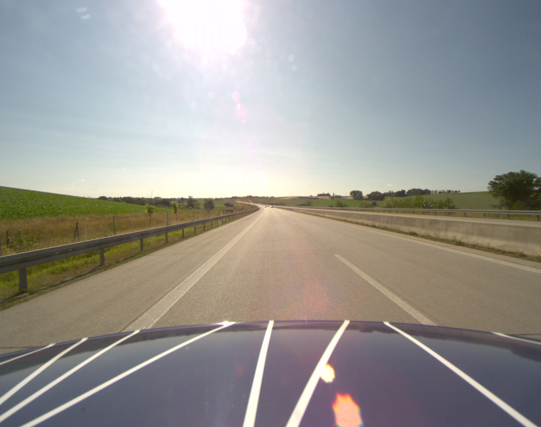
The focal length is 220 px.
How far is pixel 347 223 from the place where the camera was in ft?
59.1

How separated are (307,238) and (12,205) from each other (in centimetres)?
4522

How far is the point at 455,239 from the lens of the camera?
8.02 m

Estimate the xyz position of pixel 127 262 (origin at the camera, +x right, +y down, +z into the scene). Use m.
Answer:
(-4.53, 1.57, 7.16)

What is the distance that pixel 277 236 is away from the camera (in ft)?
40.2

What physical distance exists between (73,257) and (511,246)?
11498 mm

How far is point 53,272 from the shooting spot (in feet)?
20.7

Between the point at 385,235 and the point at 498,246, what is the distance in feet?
15.5

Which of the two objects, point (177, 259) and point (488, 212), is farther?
point (488, 212)

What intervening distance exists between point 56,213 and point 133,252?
115 ft

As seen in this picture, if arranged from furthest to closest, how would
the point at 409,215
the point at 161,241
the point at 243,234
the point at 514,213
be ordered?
the point at 409,215 → the point at 514,213 → the point at 243,234 → the point at 161,241

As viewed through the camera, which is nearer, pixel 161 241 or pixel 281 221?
pixel 161 241

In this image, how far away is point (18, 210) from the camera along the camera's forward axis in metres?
31.1

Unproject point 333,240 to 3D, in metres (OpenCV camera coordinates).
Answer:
(2.88, 1.22, 10.17)

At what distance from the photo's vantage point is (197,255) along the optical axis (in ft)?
26.1

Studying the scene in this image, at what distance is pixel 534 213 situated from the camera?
16291mm

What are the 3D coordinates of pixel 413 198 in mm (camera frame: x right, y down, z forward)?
(26079, -2742, 40433)

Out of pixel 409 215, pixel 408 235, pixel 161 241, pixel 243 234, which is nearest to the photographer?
pixel 408 235

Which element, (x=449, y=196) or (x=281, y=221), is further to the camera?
(x=449, y=196)

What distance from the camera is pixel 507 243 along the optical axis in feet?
20.6

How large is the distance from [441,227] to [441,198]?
35074mm

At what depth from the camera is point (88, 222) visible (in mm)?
25219

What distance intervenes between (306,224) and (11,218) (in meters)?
32.9
